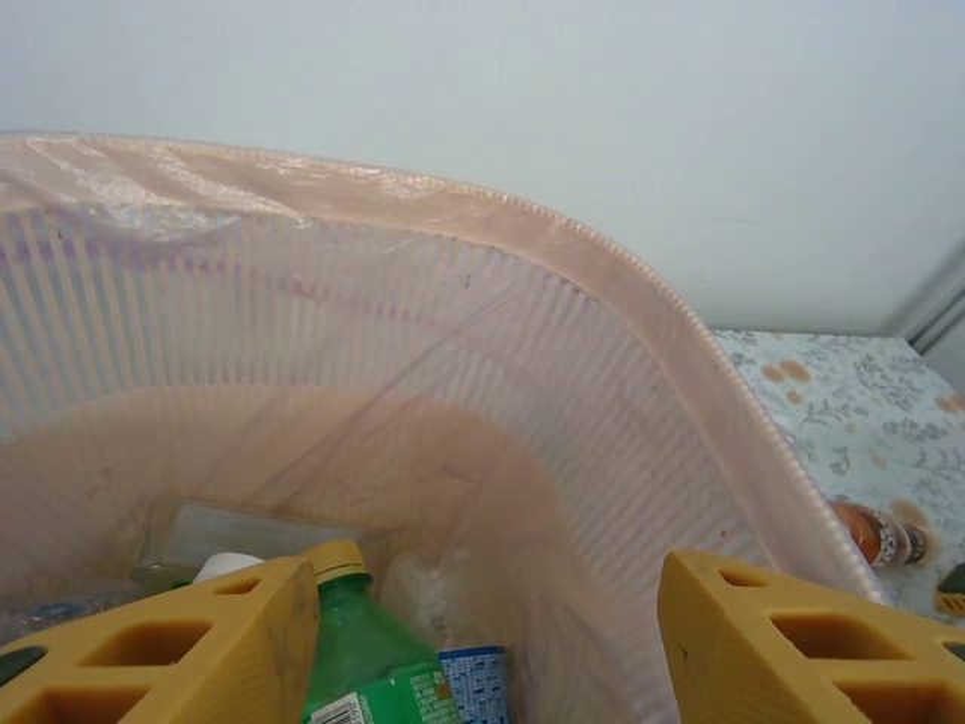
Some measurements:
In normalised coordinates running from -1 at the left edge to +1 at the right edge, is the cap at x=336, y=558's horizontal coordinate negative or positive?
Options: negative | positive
negative

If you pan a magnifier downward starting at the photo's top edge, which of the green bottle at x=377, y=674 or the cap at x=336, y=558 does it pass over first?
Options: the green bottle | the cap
the cap

